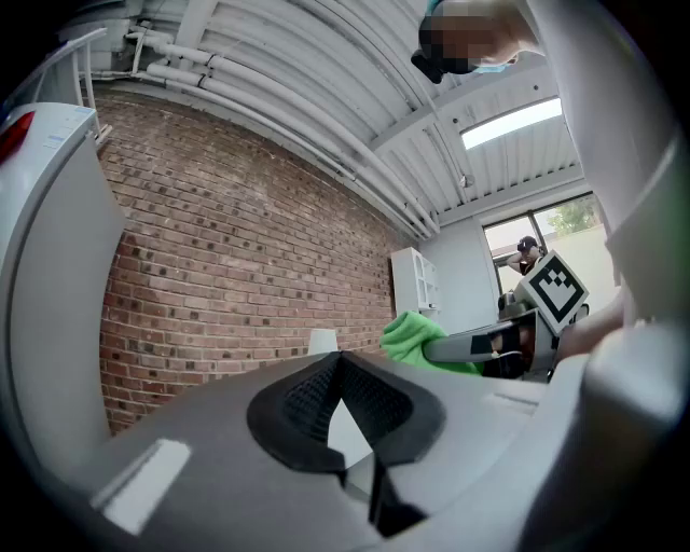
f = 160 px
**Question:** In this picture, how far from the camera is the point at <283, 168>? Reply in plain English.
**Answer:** The distance between the lens and the point at <283, 168> is 114.0 cm.

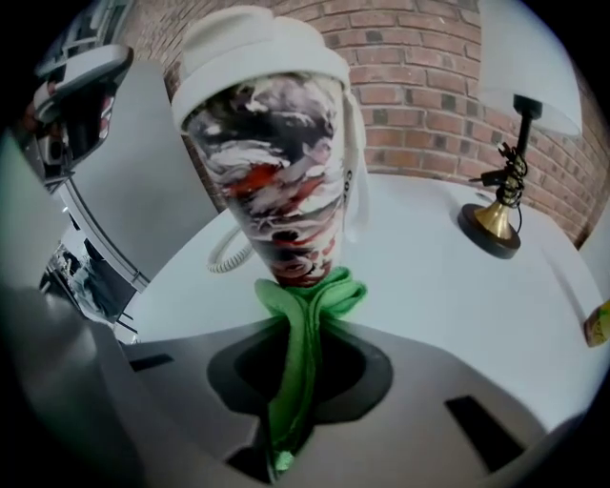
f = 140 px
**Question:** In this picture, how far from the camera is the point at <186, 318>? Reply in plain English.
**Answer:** The distance between the lens and the point at <186, 318> is 15.2 cm.

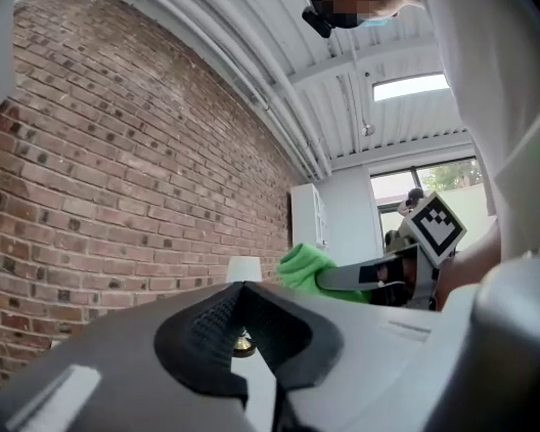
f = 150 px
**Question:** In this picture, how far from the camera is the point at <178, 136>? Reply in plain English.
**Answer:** The distance between the lens and the point at <178, 136> is 65.4 cm.

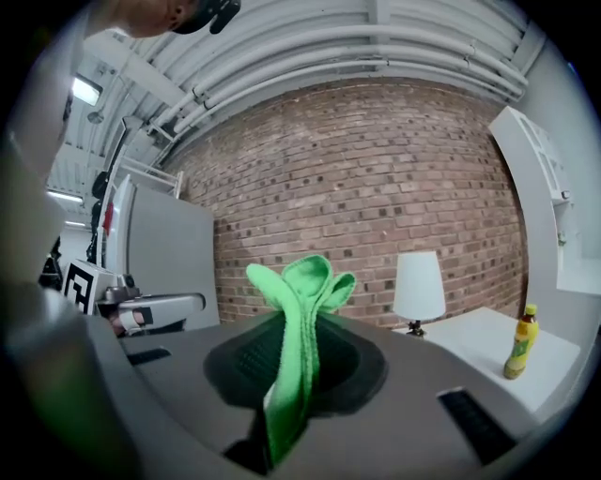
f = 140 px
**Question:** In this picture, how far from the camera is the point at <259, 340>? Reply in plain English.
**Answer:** The distance between the lens and the point at <259, 340> is 6.6 cm.

